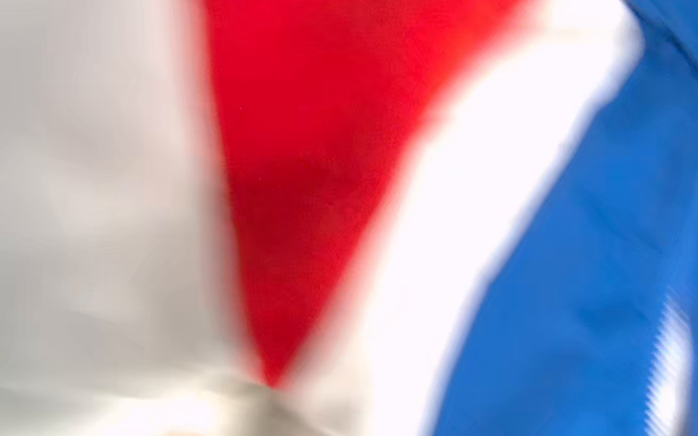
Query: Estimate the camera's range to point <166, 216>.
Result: The depth is 6.6 in.
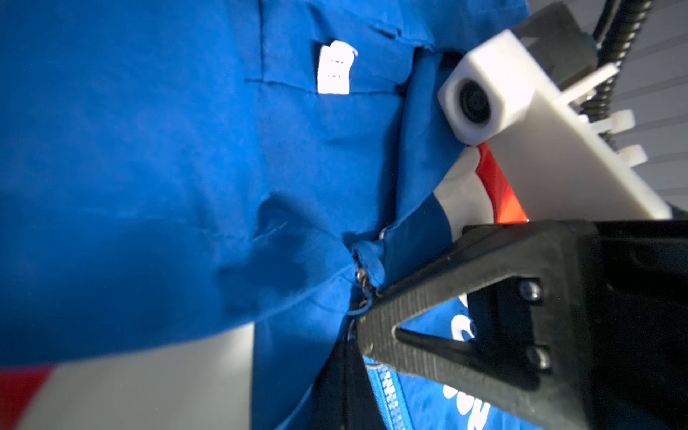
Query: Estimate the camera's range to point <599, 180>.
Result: The depth is 3.4 in.
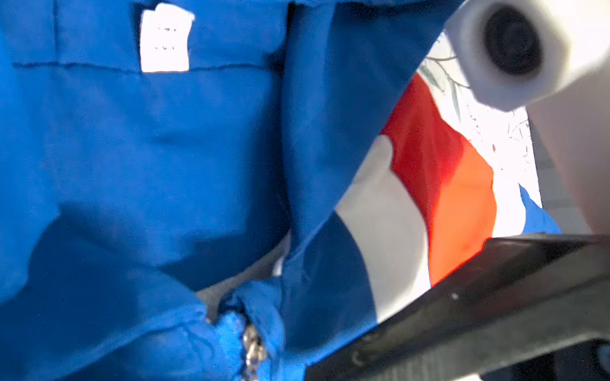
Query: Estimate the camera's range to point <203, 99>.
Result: The depth is 4.3 in.
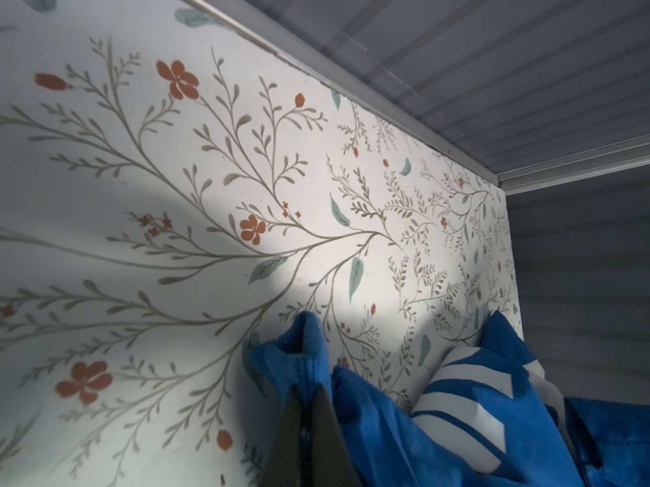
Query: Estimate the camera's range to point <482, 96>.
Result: The depth is 12.9 in.
